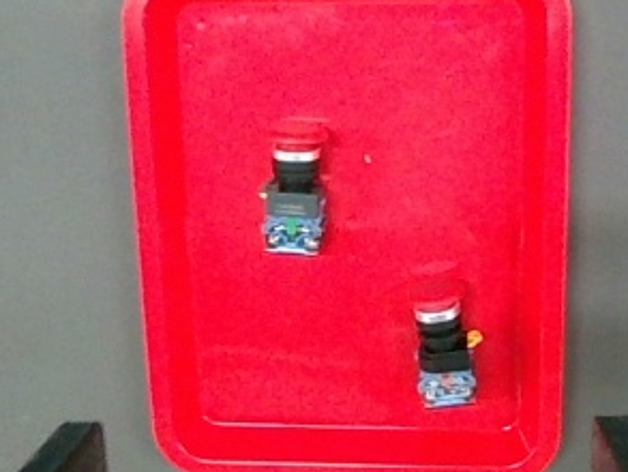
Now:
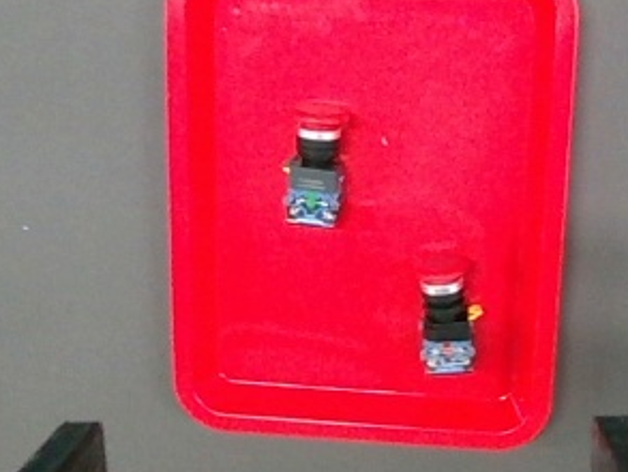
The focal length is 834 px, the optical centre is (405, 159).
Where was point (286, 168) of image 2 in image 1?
[262, 193]
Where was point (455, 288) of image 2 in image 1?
[451, 315]
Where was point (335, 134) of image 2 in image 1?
[314, 154]
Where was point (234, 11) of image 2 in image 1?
[198, 26]
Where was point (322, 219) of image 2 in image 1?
[304, 247]
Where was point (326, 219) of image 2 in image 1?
[309, 247]
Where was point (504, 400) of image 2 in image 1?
[510, 430]
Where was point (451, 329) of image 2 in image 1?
[449, 359]
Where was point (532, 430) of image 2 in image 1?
[541, 462]
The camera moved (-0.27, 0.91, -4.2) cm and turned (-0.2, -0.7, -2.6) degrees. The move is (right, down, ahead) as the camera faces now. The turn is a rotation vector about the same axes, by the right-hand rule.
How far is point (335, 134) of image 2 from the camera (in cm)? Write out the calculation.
In image 1: (314, 154)
Lens distortion: small
With the camera's turn undone = (314, 154) rotated by (0.2, 0.7, 2.6) degrees = (325, 147)
Shift in y = 147 - 134 = 13 px
Pixels from centre = 147 - 159 = -12 px
Depth = (focal length × move down - pixels from centre × move ahead) / shift = (834 × 0.91 - (-12) × (-4.2)) / 13 = (758.94 - 50.4) / 13 = 708.54 / 13 = 54.5 cm
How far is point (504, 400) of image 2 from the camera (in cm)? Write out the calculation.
In image 1: (510, 430)
Lens distortion: small
With the camera's turn undone = (510, 430) rotated by (0.2, 0.7, 2.6) degrees = (508, 432)
Shift in y = 432 - 400 = 32 px
Pixels from centre = 432 - 159 = 273 px
Depth = (focal length × move down - pixels from centre × move ahead) / shift = (834 × 0.91 - 273 × (-4.2)) / 32 = (758.94 - (-1146.6)) / 32 = 1905.54 / 32 = 59.5 cm
